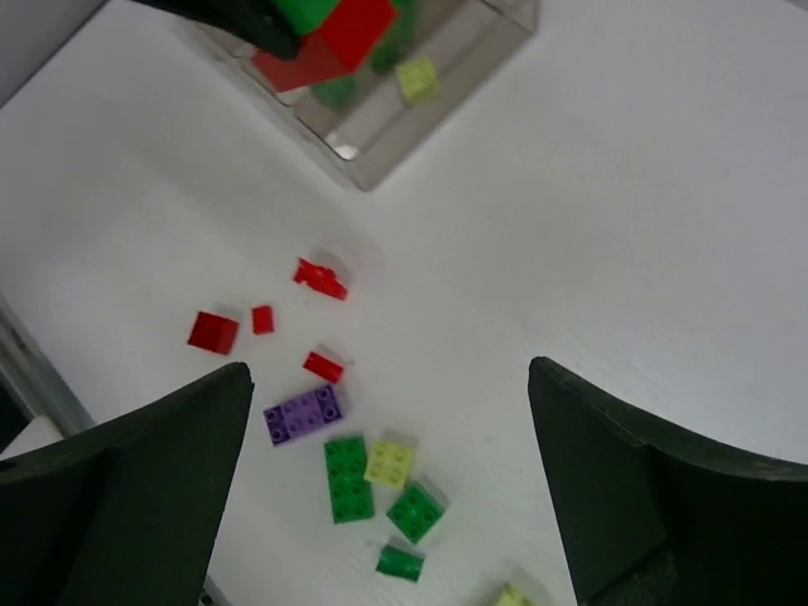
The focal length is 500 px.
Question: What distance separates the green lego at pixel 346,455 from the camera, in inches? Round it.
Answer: ~16 in

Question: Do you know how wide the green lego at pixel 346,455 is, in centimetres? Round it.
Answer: ~3 cm

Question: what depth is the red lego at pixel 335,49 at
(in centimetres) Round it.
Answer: ~17 cm

